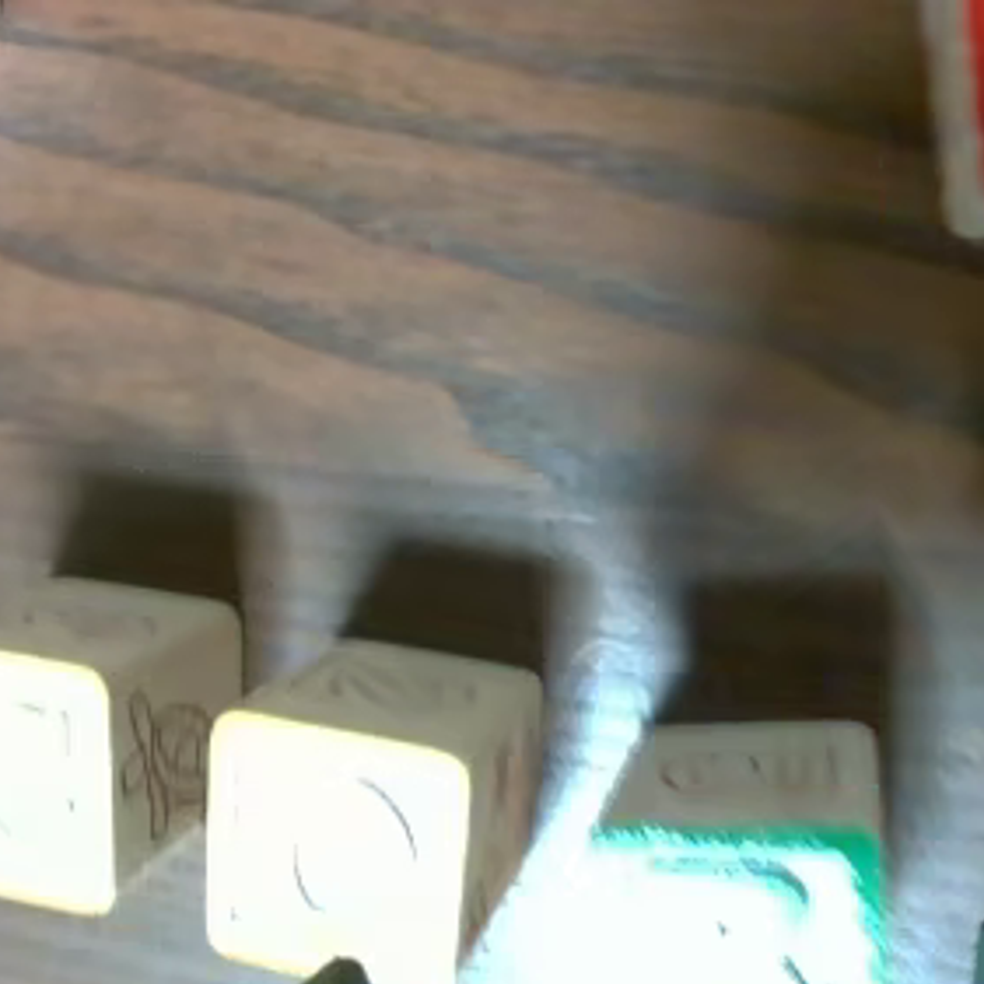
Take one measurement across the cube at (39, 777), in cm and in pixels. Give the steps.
Physical size ≈ 4.1 cm
Edge pixels: (20, 896), (73, 578)
Apparent size = √((73 − 20)² + (896 − 578)²) = 322 px
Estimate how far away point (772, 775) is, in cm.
12.8
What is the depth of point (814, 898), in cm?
11.4
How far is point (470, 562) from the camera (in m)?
0.14
